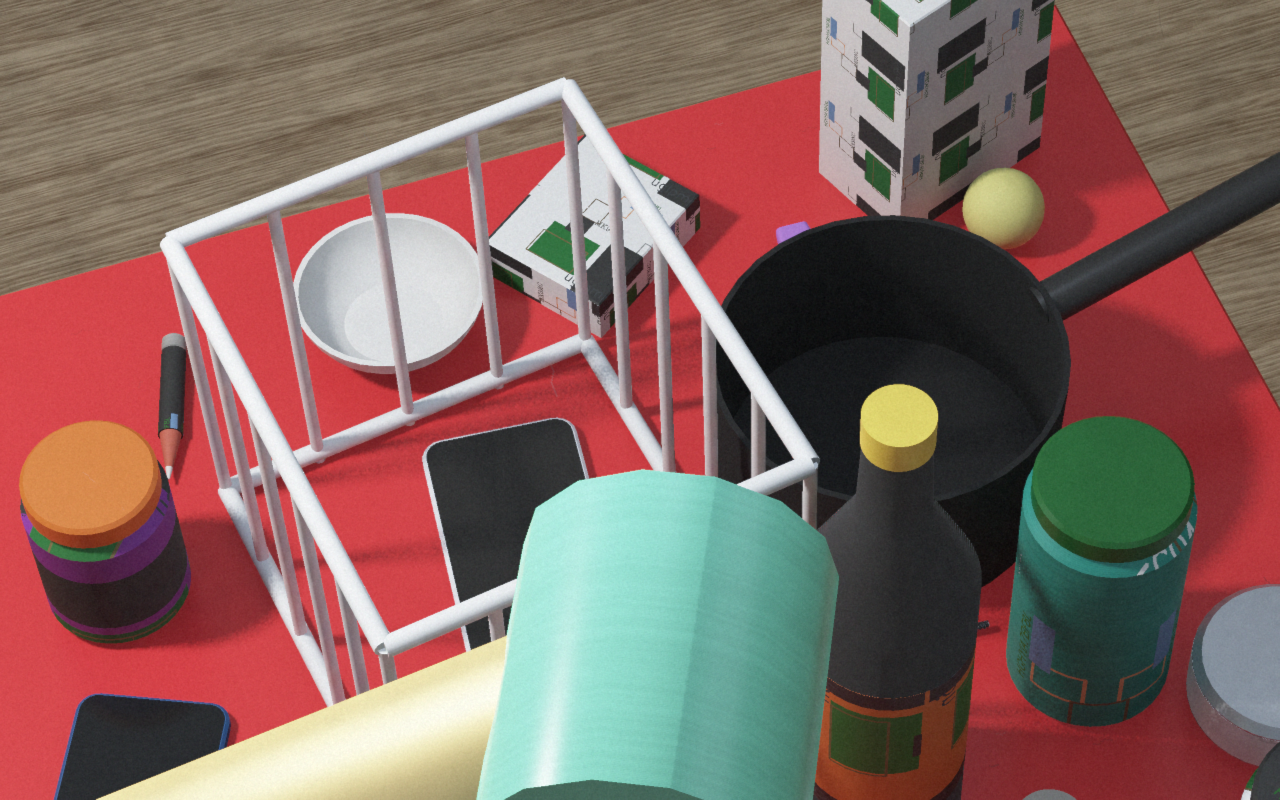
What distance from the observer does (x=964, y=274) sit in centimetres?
164.6

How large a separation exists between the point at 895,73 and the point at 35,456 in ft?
1.488

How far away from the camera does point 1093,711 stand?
5.096ft

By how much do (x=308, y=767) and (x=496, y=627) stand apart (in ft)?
1.471

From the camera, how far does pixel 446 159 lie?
2897mm

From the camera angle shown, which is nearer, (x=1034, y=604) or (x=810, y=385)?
(x=1034, y=604)

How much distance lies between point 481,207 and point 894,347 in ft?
0.801

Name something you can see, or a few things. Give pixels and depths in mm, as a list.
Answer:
- ball (1004, 207): 1706 mm
- marker (172, 397): 1684 mm

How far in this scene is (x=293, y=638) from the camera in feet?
5.264

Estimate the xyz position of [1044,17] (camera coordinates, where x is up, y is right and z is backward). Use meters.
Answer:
(0.192, 0.203, -1.688)

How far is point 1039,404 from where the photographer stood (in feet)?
5.423

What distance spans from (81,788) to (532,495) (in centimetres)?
26.1

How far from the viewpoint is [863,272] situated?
5.452 feet

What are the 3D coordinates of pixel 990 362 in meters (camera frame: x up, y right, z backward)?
(0.019, 0.175, -1.683)

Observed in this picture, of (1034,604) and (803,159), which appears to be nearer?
(1034,604)

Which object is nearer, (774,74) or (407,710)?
(407,710)

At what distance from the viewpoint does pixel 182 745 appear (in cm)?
157.1

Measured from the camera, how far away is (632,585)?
34.95 inches
